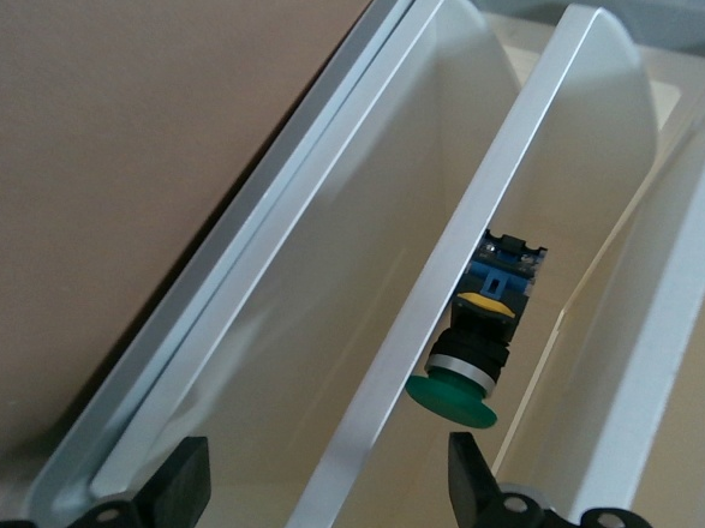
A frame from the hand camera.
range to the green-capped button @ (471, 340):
19.4 cm
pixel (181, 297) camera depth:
16.8 cm
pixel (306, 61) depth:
18.8 cm
